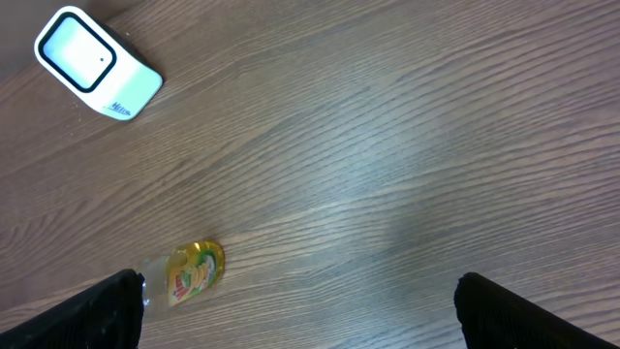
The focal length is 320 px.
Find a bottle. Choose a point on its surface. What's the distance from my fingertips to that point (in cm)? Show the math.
Where the fingertips would meet: pixel (306, 288), depth ~ 9.5 cm
Bottle: pixel (181, 272), depth ~ 33.1 cm
Ahead = object depth - fingertip depth = 33.1 - 9.5 = 23.6 cm
Right of the fingertips ~ -13.3 cm
Down from the fingertips ~ 7.1 cm
Distance = sqrt(ahead**2 + right**2 + down**2) = sqrt(23.6**2 + (-13.3)**2 + 7.1**2) = 28.0 cm
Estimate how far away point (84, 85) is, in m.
0.403
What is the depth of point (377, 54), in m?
0.383
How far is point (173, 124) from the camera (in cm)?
44.5
